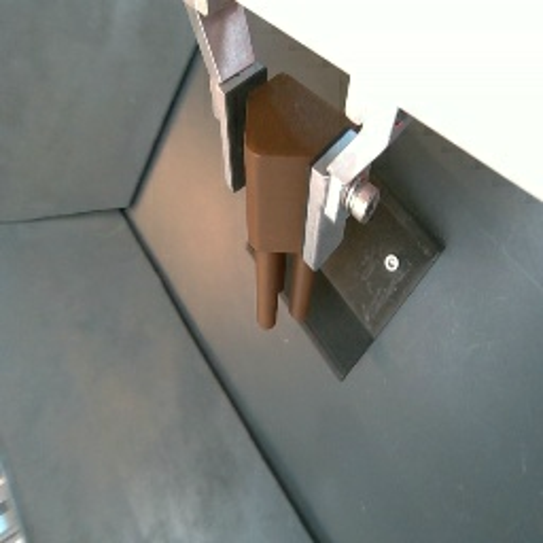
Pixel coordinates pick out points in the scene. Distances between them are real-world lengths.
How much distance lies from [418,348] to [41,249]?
1.406 ft

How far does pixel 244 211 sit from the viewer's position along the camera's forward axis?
340 mm

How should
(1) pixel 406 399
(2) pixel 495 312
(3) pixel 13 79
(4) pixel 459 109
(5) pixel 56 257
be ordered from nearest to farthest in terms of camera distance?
(4) pixel 459 109 < (2) pixel 495 312 < (1) pixel 406 399 < (3) pixel 13 79 < (5) pixel 56 257

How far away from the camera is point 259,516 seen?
315 mm

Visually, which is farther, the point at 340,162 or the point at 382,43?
the point at 340,162

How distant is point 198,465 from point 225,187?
21.5 cm

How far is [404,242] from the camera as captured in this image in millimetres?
259

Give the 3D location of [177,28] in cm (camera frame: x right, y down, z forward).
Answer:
(-9.2, -19.1, 34.3)

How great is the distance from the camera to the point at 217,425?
342mm

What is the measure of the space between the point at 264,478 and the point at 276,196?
0.271m

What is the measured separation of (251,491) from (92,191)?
32.2cm

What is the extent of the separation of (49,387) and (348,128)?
0.372 m

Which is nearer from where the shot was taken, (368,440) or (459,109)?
(459,109)

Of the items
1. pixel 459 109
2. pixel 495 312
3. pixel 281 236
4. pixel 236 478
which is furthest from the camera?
pixel 236 478

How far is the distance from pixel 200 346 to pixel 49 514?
18.2cm

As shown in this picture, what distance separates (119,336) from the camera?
1.218ft

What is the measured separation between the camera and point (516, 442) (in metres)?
0.235

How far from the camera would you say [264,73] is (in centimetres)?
13.0

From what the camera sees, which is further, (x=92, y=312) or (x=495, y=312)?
(x=92, y=312)

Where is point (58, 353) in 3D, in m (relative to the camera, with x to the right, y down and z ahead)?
(-0.228, 0.068, 0.361)

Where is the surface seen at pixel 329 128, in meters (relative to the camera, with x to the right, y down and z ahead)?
(0.023, -0.038, 0.117)

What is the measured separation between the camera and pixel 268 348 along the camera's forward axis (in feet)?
1.101

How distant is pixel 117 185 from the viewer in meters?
0.408
